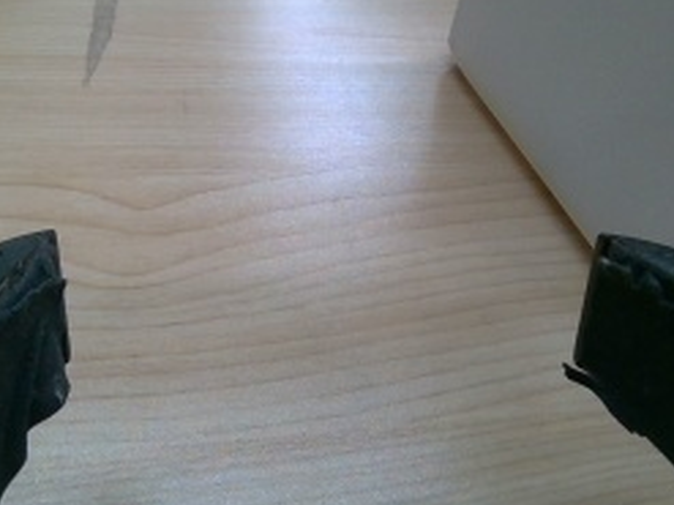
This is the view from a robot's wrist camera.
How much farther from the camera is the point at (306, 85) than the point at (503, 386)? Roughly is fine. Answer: 8 centimetres
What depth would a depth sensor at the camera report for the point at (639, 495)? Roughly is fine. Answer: 13 centimetres
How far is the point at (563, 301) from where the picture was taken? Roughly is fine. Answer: 17 centimetres
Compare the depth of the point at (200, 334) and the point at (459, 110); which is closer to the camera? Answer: the point at (200, 334)
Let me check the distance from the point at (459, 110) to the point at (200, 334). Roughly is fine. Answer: 14 centimetres
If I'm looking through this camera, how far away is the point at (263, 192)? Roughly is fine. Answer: 18 centimetres
